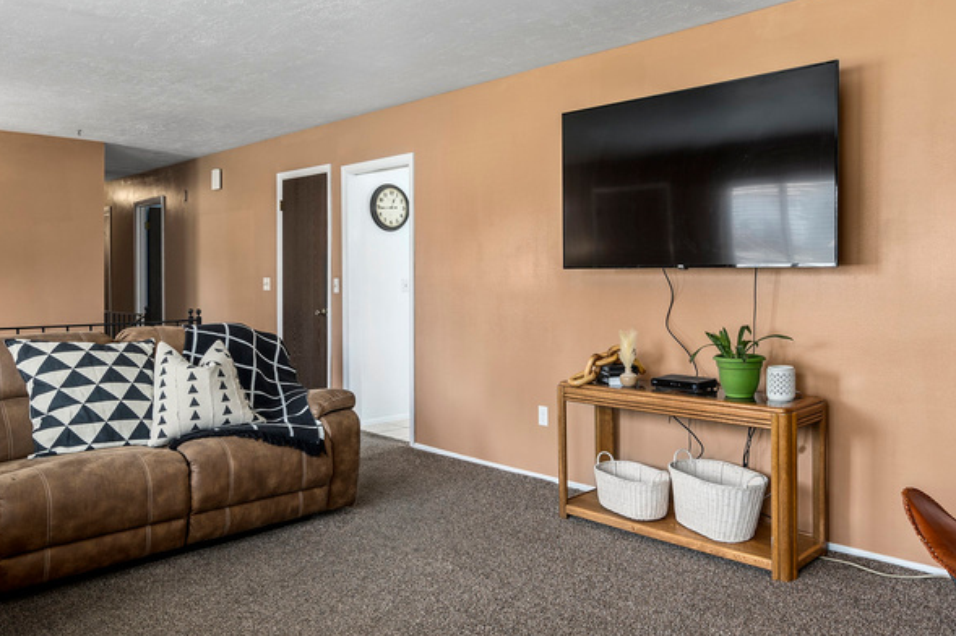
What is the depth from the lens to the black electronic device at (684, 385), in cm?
335.4
